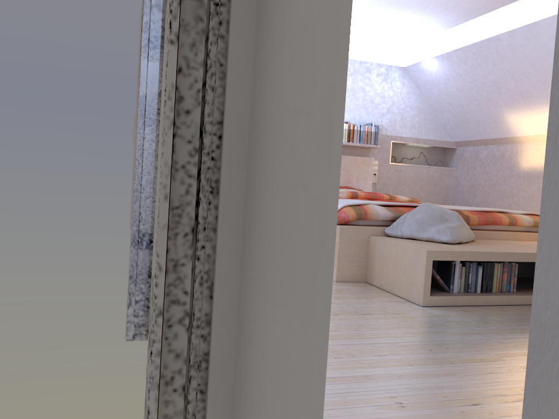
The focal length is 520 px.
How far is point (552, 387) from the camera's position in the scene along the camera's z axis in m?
0.75

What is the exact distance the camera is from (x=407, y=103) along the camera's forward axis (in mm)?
6823

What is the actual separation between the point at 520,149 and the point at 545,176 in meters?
5.80

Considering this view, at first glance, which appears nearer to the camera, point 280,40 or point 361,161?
point 280,40

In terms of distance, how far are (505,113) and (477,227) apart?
2.65 meters

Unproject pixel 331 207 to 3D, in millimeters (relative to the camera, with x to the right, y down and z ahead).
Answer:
(67, -2, 666)

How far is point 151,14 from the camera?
1.86 metres

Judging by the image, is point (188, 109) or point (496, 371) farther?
point (496, 371)

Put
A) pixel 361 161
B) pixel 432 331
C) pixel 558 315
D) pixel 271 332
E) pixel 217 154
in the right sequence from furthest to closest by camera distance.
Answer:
pixel 361 161 > pixel 432 331 > pixel 217 154 > pixel 271 332 > pixel 558 315

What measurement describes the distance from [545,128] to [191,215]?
5468 mm

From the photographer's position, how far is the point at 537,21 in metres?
4.68

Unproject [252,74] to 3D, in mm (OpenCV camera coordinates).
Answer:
(-55, -272, 1051)

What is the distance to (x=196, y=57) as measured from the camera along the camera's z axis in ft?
3.41

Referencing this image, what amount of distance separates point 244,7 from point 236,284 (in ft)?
1.83

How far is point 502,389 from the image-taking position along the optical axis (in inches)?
66.2

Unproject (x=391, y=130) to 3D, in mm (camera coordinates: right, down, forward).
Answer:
(1462, -1034, 6780)

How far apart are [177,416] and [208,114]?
62cm

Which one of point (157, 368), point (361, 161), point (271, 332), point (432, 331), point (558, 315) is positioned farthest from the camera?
point (361, 161)

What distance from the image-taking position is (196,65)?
1040 millimetres

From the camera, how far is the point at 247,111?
1053 millimetres

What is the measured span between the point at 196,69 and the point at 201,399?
0.68 meters

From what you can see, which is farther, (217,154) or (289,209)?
(217,154)

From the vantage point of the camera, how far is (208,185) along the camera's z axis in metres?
1.07
